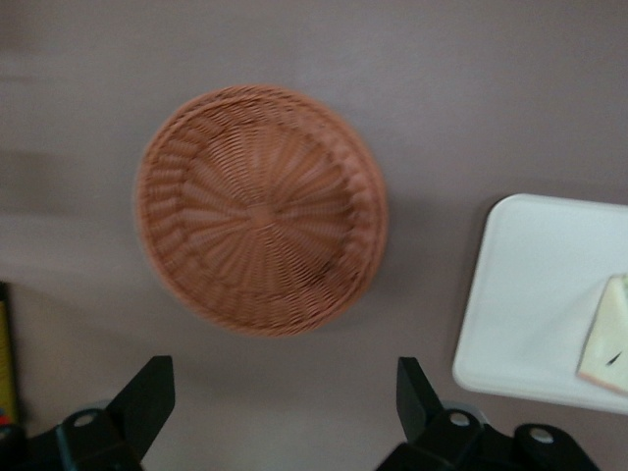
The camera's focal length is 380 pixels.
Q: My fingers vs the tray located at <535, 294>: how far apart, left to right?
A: 28.7 centimetres right
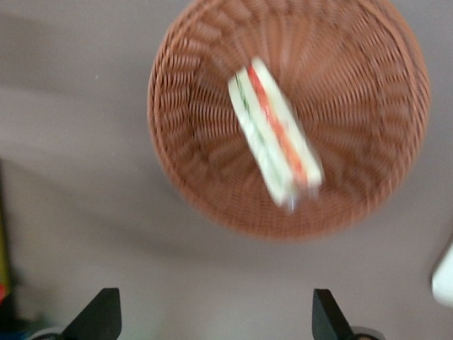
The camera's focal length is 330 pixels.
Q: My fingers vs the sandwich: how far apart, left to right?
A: 4.2 centimetres right
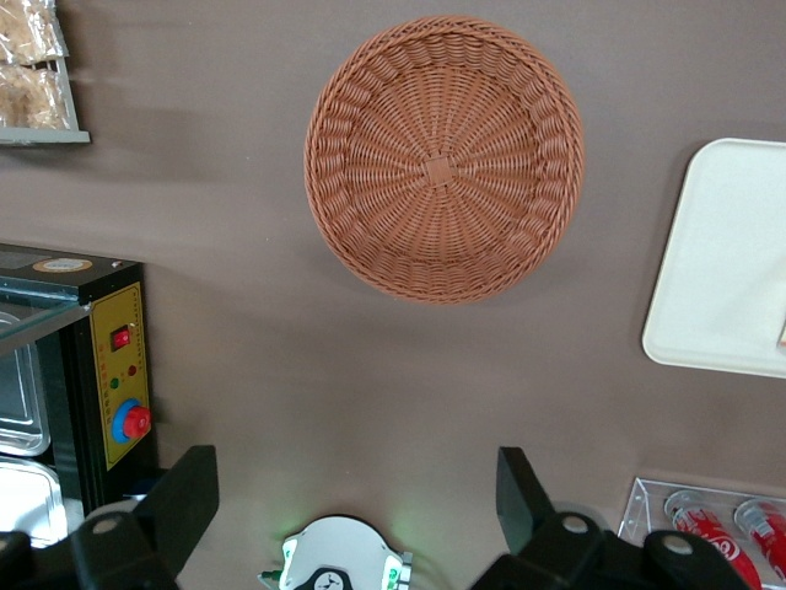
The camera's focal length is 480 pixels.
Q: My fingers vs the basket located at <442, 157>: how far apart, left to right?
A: 6.7 centimetres right
